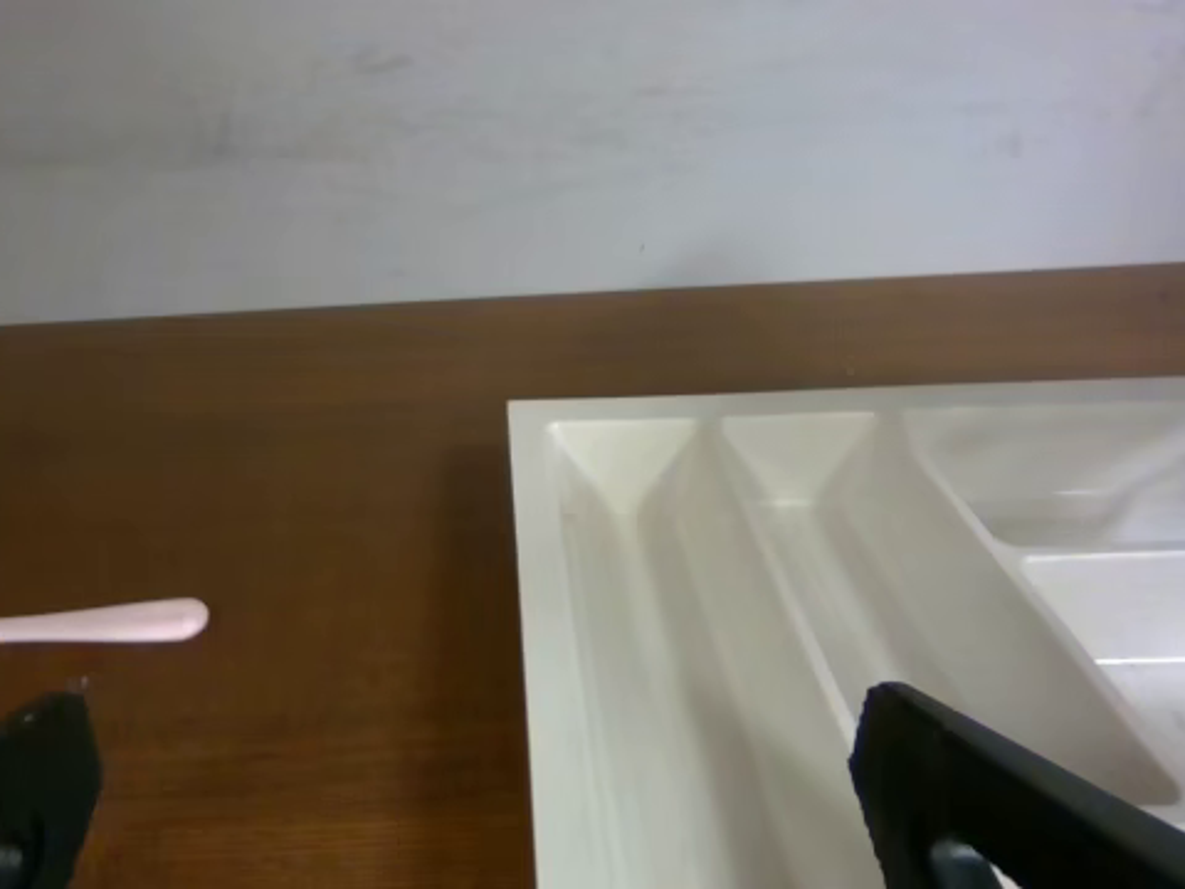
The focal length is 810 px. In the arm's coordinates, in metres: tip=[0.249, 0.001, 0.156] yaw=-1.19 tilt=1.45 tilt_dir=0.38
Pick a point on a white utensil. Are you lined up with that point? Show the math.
White utensil: pixel (151, 621)
Going straight down, the gripper lands: below the picture
Gap right in the picture ~ -0.146 m
Gap up in the picture ~ 0.184 m
Picture right, in the arm's axes = (cos(yaw), sin(yaw)) = (cos(-1.19), sin(-1.19)) = (0.372, -0.928)
Picture up, in the arm's axes = (-sin(yaw), cos(yaw)) = (0.928, 0.372)
Move = gap right * picture right + gap up * picture up = -0.146 * (0.372, -0.928) + 0.184 * (0.928, 0.372) = (0.116, 0.204) m
New position = tip + move = (0.249, 0.001) + (0.116, 0.204) = (0.365, 0.205) m
Length of the move = sqrt(0.116**2 + 0.204**2) = 0.235 m
Lined up (within 0.02 m)? 0.235 >= 0.02, so no
